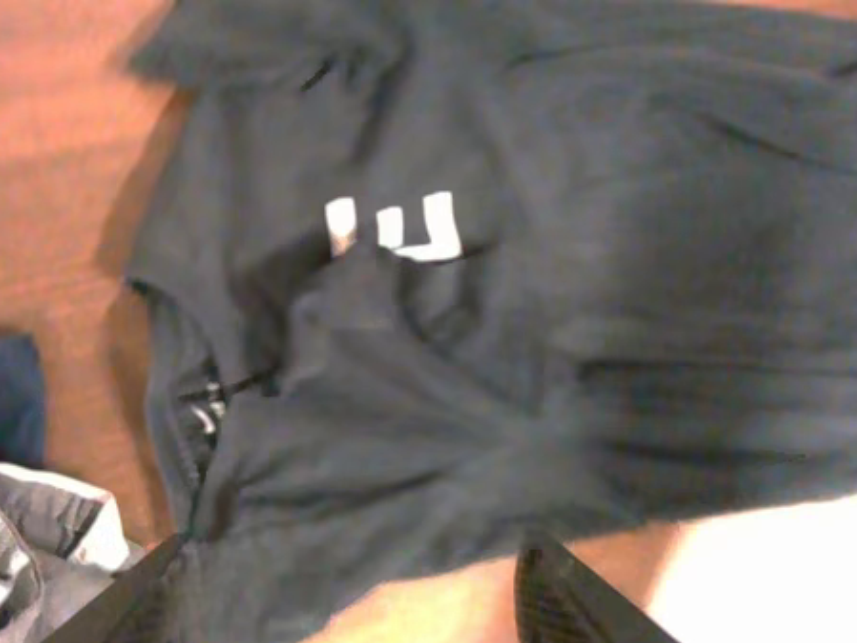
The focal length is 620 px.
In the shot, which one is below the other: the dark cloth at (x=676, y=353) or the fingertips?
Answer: The fingertips.
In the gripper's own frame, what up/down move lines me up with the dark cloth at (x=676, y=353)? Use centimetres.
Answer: Down 11.8cm.
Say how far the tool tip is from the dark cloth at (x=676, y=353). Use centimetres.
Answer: Roughly 38.8cm.
